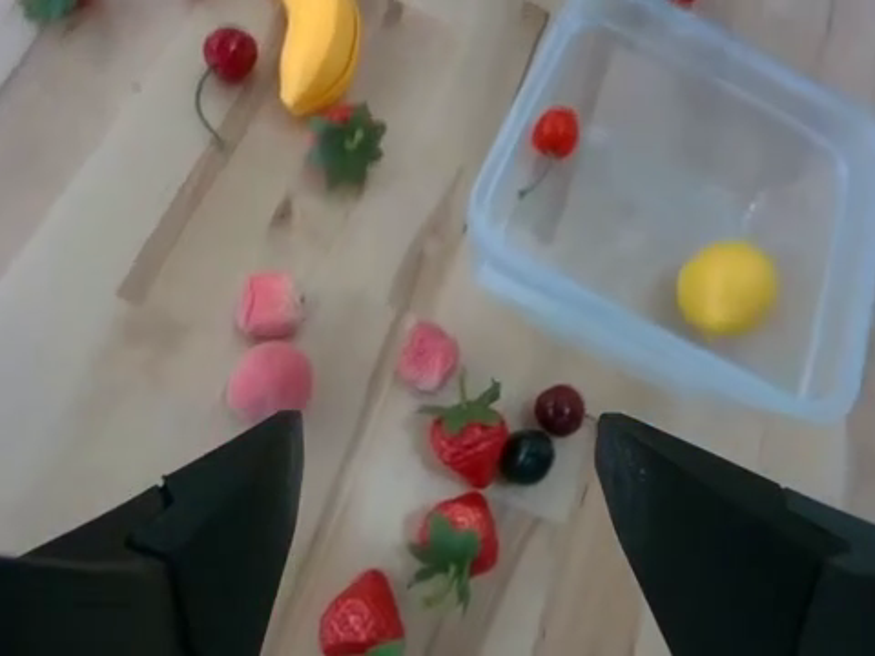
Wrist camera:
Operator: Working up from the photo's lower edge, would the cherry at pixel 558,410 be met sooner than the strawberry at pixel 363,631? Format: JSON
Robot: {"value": "no"}
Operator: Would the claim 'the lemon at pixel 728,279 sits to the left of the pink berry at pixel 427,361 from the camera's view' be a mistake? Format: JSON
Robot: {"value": "yes"}
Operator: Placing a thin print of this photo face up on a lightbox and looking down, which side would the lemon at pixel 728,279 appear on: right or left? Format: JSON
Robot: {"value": "right"}
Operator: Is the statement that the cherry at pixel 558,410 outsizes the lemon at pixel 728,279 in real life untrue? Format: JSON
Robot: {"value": "yes"}
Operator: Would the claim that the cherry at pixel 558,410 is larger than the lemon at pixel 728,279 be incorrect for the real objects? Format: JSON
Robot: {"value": "yes"}
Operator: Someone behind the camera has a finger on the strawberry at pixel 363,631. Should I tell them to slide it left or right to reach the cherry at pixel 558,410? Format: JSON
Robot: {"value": "right"}
